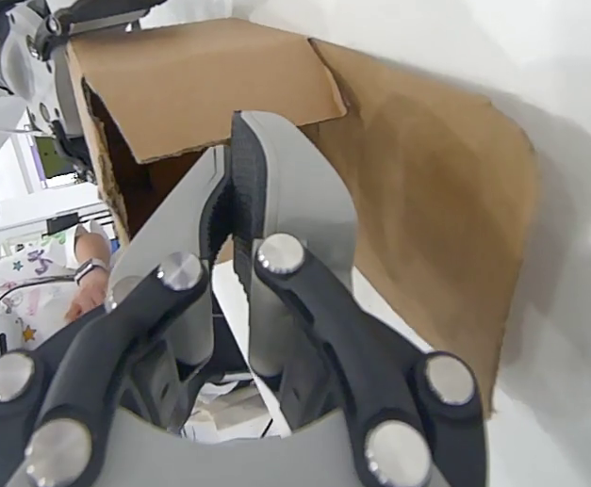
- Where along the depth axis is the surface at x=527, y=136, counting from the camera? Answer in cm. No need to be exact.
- Estimated at 9cm.
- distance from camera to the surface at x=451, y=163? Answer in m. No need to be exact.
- Around 0.11m.
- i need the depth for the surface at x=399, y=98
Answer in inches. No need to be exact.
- About 5in.
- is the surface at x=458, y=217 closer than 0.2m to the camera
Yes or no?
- yes
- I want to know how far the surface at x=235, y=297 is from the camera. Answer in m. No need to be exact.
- About 0.40m from the camera.
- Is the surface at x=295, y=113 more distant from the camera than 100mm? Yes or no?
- yes
